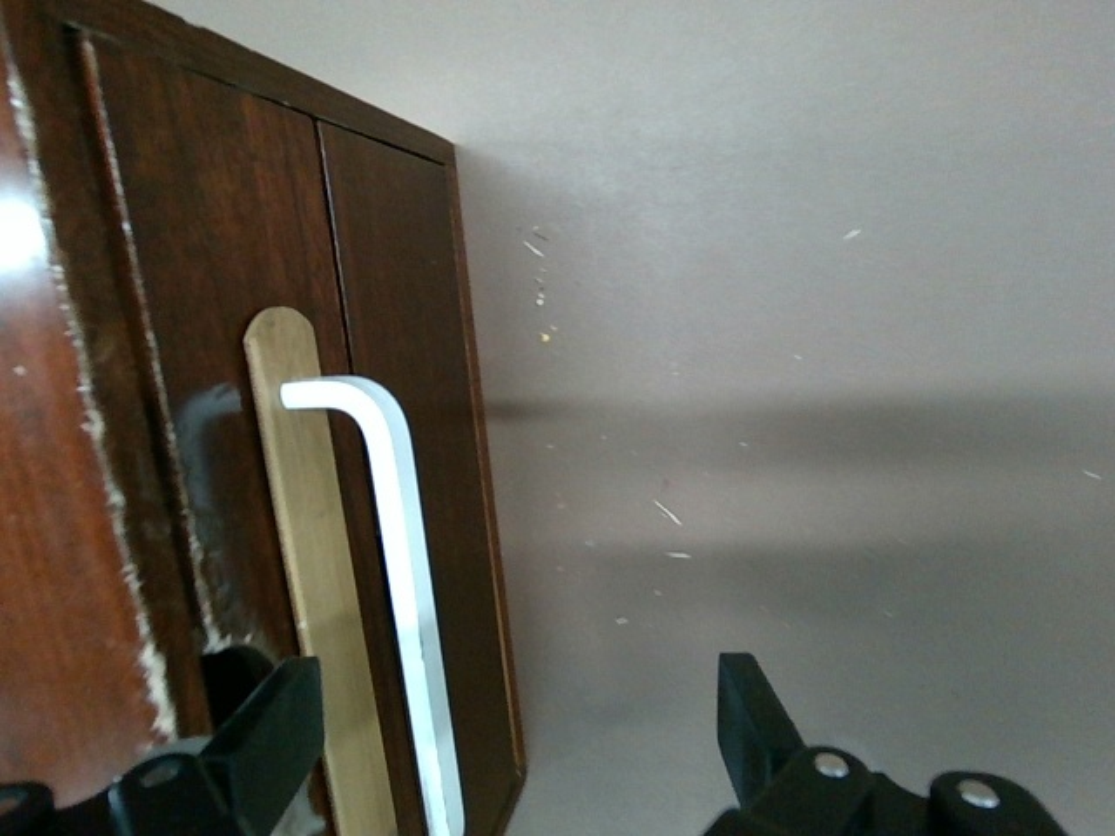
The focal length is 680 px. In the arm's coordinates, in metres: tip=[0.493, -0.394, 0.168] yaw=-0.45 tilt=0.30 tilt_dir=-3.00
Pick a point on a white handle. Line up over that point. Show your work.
White handle: pixel (405, 577)
Going straight down, the gripper lands at: (629, 465)
Error right in the image ≈ -0.037 m
Error up in the image ≈ 0.015 m (measured in the arm's xy plane; from this camera angle, the point appears below the landing spot)
Image right, in the arm's axes = (cos(yaw), sin(yaw)) = (cos(-0.45), sin(-0.45)) = (0.900, -0.435)
Image up, in the arm's axes = (-sin(yaw), cos(yaw)) = (0.435, 0.900)
Move = error right · image right + error up · image up = -0.037 · (0.900, -0.435) + 0.015 · (0.435, 0.900) = (-0.027, 0.030) m
New position = tip + move = (0.493, -0.394) + (-0.027, 0.030) = (0.466, -0.364) m
Distance to move = √((-0.027)² + 0.030²) = 0.040 m
Already lined up (within 0.02 m)? 0.040 ≥ 0.02, so no
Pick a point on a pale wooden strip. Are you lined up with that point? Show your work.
Pale wooden strip: pixel (316, 558)
Going straight down, the gripper lands at: (629, 465)
Error right in the image ≈ -0.063 m
Error up in the image ≈ 0.021 m (measured in the arm's xy plane; from this camera angle, the point appears below the landing spot)
Image right, in the arm's axes = (cos(yaw), sin(yaw)) = (cos(-0.45), sin(-0.45)) = (0.900, -0.435)
Image up, in the arm's axes = (-sin(yaw), cos(yaw)) = (0.435, 0.900)
Move = error right · image right + error up · image up = -0.063 · (0.900, -0.435) + 0.021 · (0.435, 0.900) = (-0.048, 0.046) m
New position = tip + move = (0.493, -0.394) + (-0.048, 0.046) = (0.445, -0.348) m
Distance to move = √((-0.048)² + 0.046²) = 0.066 m
Lined up (within 0.02 m)? 0.066 ≥ 0.02, so no
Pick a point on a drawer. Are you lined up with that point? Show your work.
Drawer: pixel (392, 438)
Going straight down, the gripper lands at: (629, 465)
Error right in the image ≈ -0.040 m
Error up in the image ≈ 0.054 m
Image right, in the arm's axes = (cos(yaw), sin(yaw)) = (cos(-0.45), sin(-0.45)) = (0.900, -0.435)
Image up, in the arm's axes = (-sin(yaw), cos(yaw)) = (0.435, 0.900)
Move = error right · image right + error up · image up = -0.040 · (0.900, -0.435) + 0.054 · (0.435, 0.900) = (-0.013, 0.066) m
New position = tip + move = (0.493, -0.394) + (-0.013, 0.066) = (0.480, -0.328) m
Distance to move = √((-0.013)² + 0.066²) = 0.067 m
Lined up (within 0.02 m)? 0.067 ≥ 0.02, so no
